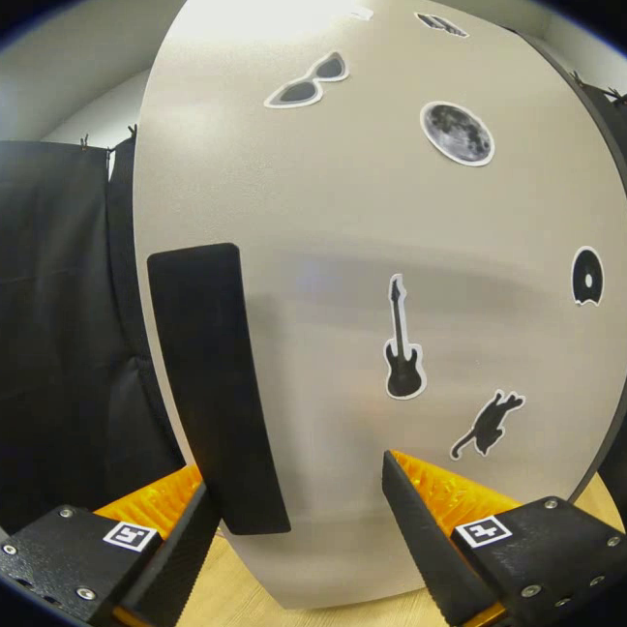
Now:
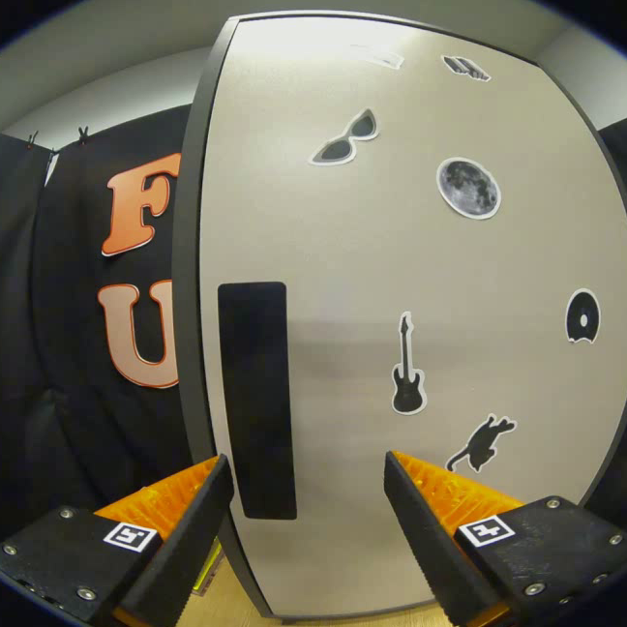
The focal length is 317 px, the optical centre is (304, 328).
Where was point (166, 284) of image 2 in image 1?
hidden
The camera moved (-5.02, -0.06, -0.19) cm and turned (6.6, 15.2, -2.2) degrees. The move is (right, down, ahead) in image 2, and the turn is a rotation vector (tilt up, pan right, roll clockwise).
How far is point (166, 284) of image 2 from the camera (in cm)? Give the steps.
Same point in image 1: hidden, so can't triangulate
Depth by eye ~ 67.9 cm
